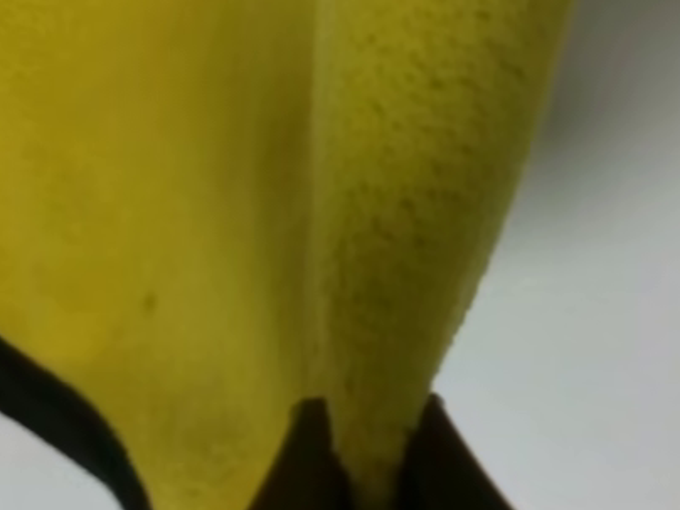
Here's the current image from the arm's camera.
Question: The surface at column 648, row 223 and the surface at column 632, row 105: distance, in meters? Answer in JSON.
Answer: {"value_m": 0.029}

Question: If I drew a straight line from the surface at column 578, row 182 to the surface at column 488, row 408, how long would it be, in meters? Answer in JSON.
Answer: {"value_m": 0.062}

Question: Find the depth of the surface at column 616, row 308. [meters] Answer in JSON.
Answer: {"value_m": 0.259}

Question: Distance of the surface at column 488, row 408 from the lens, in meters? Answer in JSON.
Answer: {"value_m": 0.267}

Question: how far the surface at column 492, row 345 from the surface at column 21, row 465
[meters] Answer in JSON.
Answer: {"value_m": 0.136}

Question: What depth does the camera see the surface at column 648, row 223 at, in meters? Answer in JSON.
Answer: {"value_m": 0.256}

